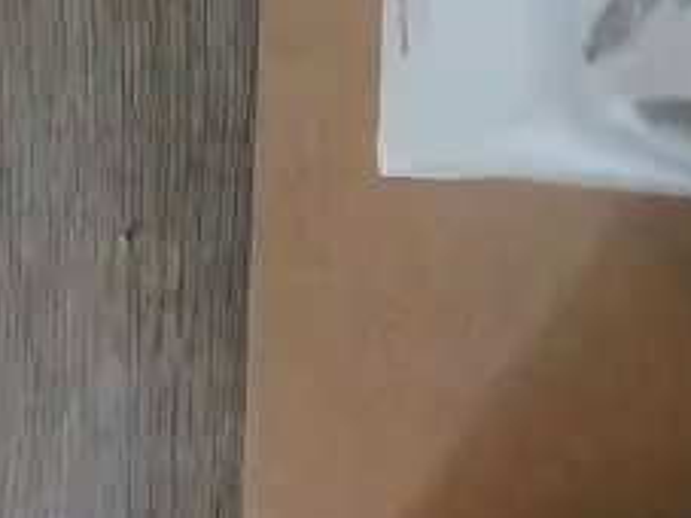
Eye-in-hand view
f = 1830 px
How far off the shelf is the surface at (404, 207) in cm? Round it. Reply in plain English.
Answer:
Measured up from the shelf, the surface at (404, 207) is at 0 centimetres.
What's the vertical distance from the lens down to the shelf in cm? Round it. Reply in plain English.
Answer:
The lens's height over the shelf is 29 centimetres.
